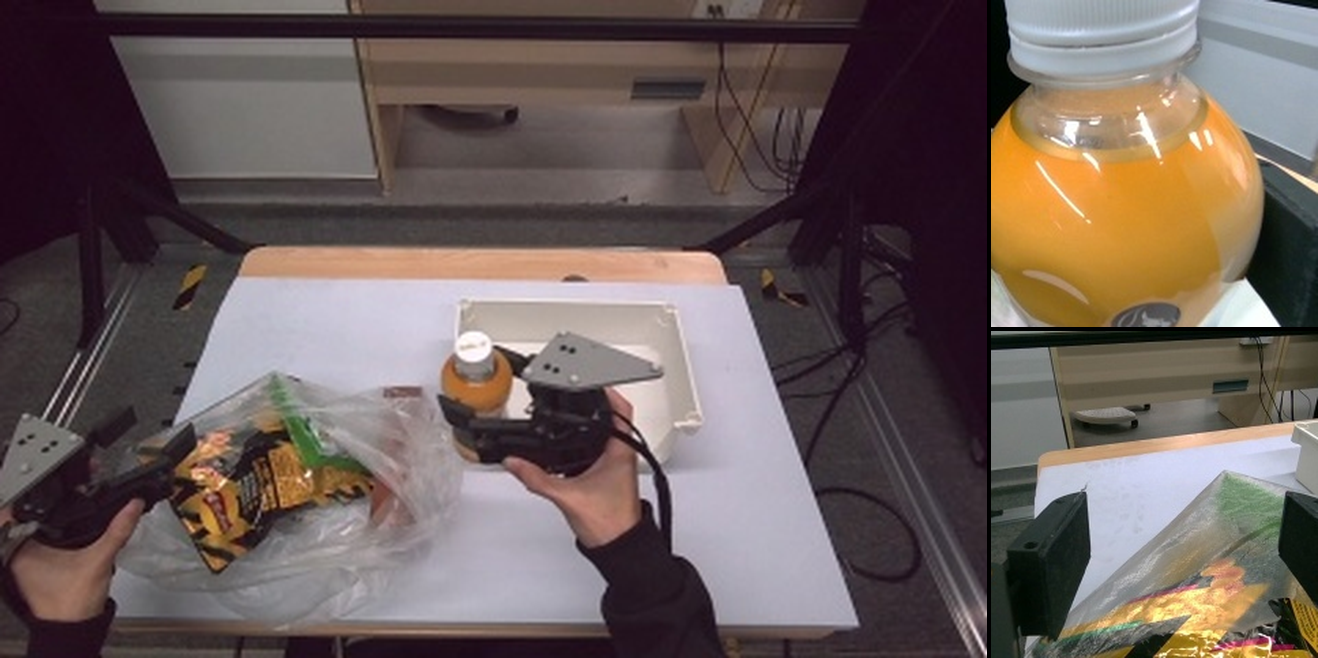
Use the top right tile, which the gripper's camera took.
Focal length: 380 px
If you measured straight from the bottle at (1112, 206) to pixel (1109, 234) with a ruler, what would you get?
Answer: 4 millimeters
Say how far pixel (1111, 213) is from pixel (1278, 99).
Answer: 1614 millimeters
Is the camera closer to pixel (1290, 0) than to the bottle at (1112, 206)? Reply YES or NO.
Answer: NO
